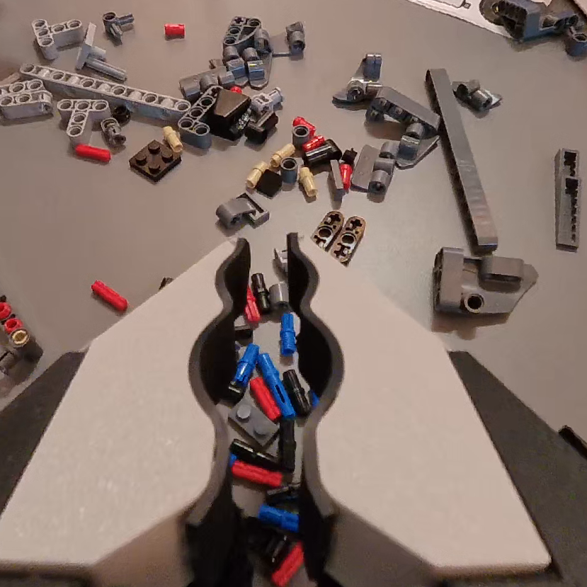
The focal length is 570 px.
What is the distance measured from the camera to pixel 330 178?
0.799 feet

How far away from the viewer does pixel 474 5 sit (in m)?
0.304

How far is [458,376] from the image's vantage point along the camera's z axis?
91 mm

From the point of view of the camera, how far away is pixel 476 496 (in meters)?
0.072

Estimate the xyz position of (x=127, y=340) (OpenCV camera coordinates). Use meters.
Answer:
(-0.028, 0.008, 0.095)

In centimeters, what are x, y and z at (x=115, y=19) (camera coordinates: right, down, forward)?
(-9.1, -13.9, 28.6)

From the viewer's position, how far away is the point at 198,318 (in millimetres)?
101

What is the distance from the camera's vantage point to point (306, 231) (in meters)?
0.229

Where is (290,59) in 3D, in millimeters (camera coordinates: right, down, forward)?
(-2, -115, 283)

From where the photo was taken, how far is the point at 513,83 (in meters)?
0.276

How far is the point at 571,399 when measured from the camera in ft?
0.639

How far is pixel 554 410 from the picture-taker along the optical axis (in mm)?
193
